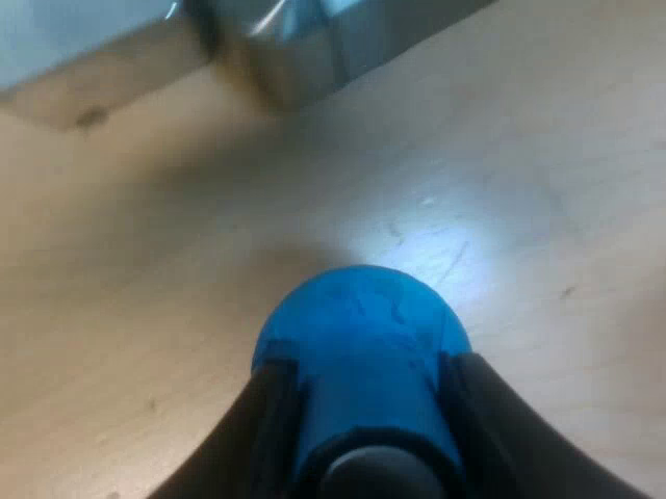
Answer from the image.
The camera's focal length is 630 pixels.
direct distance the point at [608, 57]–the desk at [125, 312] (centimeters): 17.3
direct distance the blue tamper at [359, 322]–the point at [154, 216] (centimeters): 10.0
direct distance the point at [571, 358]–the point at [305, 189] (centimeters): 10.2
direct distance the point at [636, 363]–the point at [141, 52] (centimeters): 17.7
